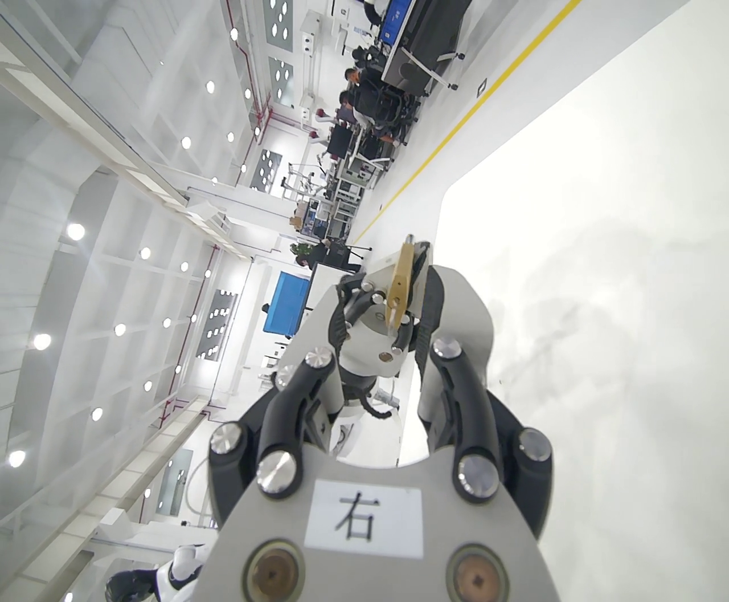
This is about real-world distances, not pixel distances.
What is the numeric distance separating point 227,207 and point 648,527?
17.677 ft

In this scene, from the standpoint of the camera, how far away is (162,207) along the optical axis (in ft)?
13.689

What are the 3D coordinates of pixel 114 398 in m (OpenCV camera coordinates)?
(-4.138, 1.746, 4.027)

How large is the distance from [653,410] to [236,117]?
690.1cm

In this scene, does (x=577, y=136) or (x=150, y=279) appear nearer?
(x=577, y=136)

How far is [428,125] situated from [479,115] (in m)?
1.322

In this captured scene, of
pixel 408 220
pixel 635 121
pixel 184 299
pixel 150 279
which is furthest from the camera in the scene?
pixel 184 299

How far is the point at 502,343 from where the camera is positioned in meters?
0.326

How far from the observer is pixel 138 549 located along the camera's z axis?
10.092 feet

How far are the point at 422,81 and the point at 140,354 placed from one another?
617.7 cm

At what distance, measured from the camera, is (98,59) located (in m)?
2.295

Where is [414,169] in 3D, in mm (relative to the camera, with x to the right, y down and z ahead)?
(530, -1479, 3327)

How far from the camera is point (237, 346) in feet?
19.779

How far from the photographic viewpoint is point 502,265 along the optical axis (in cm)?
35.6

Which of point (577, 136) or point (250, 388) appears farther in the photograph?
point (250, 388)

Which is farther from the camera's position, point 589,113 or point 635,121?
point 589,113

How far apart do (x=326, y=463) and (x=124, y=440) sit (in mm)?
6497

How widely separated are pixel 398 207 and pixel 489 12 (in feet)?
6.640

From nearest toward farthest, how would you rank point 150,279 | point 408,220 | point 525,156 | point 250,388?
point 525,156, point 408,220, point 150,279, point 250,388

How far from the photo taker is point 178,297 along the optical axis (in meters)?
5.266

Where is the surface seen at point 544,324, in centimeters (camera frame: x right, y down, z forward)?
(17.6, 3.5, 27.6)

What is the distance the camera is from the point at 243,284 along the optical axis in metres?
6.167

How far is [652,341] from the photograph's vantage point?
184 mm
